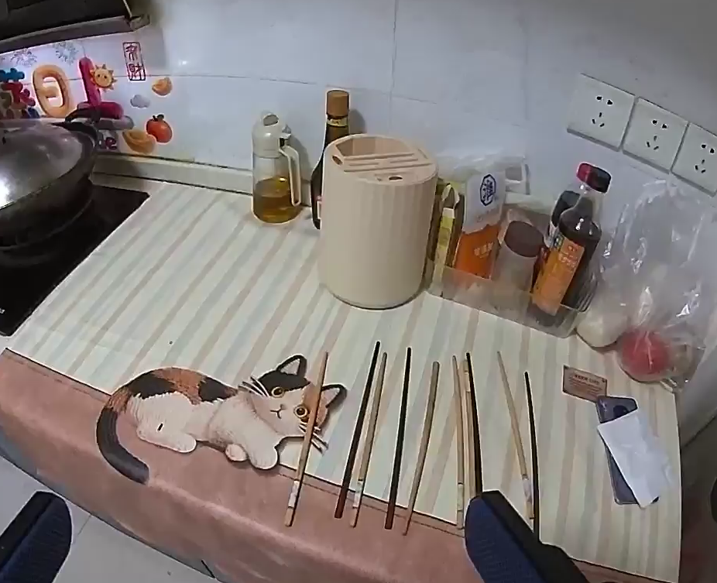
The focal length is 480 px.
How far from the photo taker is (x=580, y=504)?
0.487 m

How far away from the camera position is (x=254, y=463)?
0.491 m

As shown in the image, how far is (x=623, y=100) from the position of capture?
0.563 metres

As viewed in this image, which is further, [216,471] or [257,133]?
[257,133]

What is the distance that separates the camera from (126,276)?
0.691 metres

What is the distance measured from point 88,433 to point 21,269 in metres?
0.397

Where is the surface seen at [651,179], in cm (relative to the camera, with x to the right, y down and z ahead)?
(45.5, -18.4, 62.0)

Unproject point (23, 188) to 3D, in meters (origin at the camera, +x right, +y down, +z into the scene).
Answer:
(-0.533, -0.191, 0.629)

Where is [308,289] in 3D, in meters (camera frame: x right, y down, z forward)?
(-0.073, -0.002, 0.697)

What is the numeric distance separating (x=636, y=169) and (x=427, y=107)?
331 millimetres

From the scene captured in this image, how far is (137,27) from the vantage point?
62.8cm

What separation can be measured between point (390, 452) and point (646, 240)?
0.435 m

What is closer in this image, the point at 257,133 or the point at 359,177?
the point at 359,177

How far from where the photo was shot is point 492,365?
626mm

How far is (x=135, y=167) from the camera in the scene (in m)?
0.902

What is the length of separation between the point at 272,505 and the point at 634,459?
0.462 meters

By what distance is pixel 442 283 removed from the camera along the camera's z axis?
0.692 meters

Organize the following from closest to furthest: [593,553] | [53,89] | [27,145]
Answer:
1. [593,553]
2. [27,145]
3. [53,89]

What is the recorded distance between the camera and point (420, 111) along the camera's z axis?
0.688 meters

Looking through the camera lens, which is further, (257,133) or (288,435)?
(257,133)

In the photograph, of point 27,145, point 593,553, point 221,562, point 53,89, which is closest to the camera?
point 593,553

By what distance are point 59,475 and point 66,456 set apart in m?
0.125

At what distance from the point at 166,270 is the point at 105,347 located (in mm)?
170
